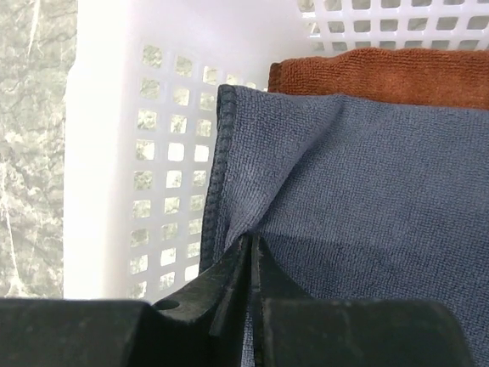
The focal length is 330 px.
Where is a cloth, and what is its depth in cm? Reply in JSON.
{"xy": [480, 80], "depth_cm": 13.0}
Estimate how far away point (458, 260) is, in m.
0.128
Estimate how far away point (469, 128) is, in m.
0.125
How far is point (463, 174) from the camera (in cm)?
12.5
